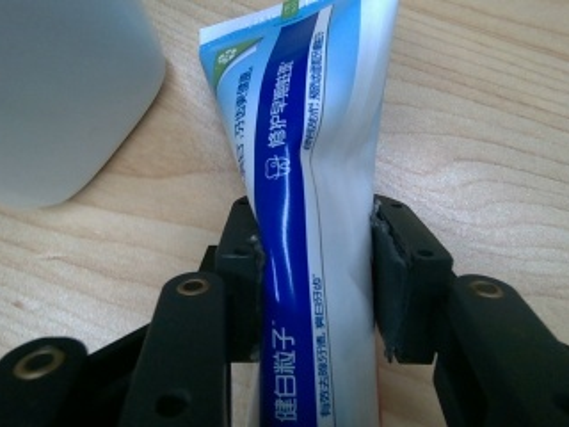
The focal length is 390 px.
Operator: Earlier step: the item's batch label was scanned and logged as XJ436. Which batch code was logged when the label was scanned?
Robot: XJ436
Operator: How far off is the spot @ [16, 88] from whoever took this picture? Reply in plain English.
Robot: Relative to the camera, the spot @ [16, 88] sits at a depth of 7.6 cm.
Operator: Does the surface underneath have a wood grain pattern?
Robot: Yes, it does
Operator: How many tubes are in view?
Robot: One
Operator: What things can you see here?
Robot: A blue and white tube with Chinese writing, black gripper jaws, part of a pale rounded object, and a light wood-grain surface.
